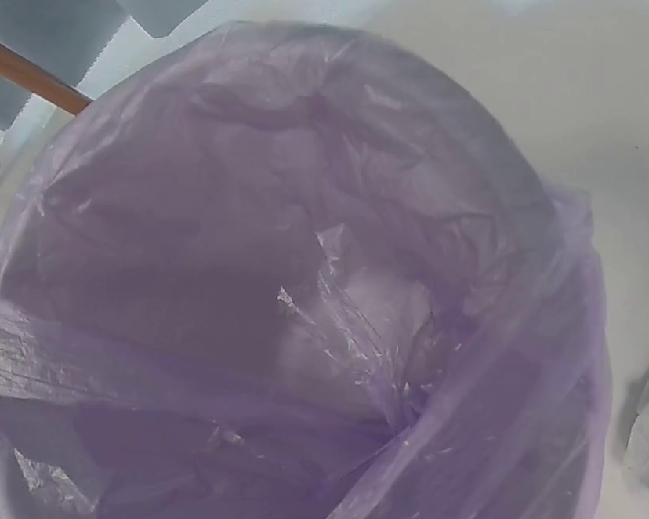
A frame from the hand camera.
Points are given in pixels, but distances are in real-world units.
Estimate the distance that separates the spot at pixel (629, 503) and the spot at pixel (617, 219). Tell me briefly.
238mm

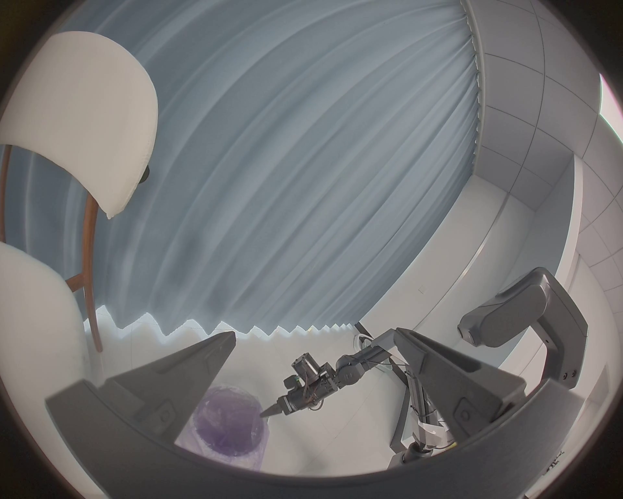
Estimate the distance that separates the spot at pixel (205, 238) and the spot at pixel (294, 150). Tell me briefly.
399mm

